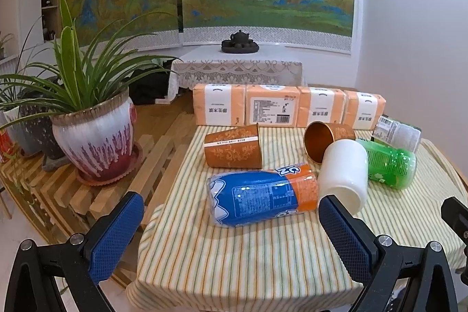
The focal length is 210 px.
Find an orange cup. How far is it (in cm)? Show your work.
Location: (233, 145)
Endpoints: (204, 152), (260, 146)
Apparent size = sqrt((260 - 204)^2 + (152 - 146)^2) = 56 px
Actual size: about 8.5 cm
Distance from the camera = focal length * actual size / apparent size = 210 * 8.5 / 56 = 31.9 cm
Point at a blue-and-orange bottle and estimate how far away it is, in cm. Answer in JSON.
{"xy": [262, 193], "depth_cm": 22.0}
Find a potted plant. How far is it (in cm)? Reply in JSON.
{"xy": [93, 138], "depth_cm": 26.3}
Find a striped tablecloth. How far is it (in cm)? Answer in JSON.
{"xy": [248, 268], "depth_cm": 19.4}
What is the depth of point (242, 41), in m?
1.261
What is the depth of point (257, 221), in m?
0.224
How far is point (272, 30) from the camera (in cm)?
159.4
